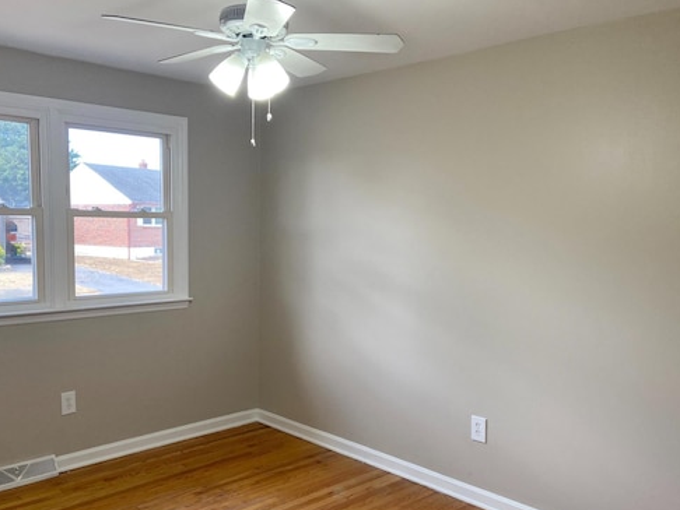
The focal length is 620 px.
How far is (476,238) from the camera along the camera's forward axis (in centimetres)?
316

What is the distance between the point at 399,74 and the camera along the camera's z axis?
3472 millimetres

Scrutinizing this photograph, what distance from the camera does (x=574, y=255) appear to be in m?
2.83

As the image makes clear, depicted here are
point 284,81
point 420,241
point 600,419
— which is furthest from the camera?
point 420,241

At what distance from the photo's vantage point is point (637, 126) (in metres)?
2.64

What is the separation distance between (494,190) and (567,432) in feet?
3.87

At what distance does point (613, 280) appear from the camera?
107 inches

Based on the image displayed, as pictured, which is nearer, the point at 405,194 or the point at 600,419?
the point at 600,419

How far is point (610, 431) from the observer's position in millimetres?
2726

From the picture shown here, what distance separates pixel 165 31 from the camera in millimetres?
2836

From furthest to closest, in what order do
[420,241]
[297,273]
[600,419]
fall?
[297,273] > [420,241] > [600,419]

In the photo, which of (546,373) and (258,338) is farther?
(258,338)

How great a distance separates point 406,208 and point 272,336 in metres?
1.43

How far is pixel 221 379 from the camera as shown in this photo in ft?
13.7

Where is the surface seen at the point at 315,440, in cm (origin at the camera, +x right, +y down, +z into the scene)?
(-16, 121, 399)

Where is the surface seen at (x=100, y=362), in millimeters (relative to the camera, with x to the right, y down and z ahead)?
(-1410, 633, 3569)

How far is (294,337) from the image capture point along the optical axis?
413 cm

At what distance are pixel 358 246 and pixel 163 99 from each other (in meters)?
1.49

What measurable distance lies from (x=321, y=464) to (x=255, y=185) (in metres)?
1.91

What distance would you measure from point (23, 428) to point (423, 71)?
2876 mm

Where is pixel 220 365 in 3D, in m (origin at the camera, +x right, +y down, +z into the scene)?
(-0.81, 0.75, 4.15)

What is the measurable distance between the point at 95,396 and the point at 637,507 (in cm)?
284
